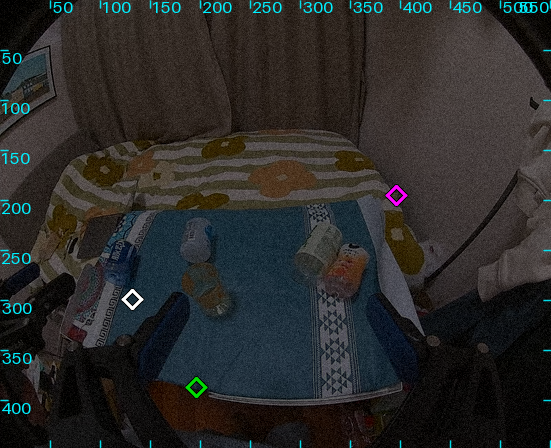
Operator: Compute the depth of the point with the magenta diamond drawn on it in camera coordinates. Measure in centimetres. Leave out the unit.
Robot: 75.2
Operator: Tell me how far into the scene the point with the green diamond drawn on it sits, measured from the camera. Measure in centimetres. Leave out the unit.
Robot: 24.8
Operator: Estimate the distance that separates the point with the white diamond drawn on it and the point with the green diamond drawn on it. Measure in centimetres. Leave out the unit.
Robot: 22.7
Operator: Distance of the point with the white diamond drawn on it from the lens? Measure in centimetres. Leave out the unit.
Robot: 35.1
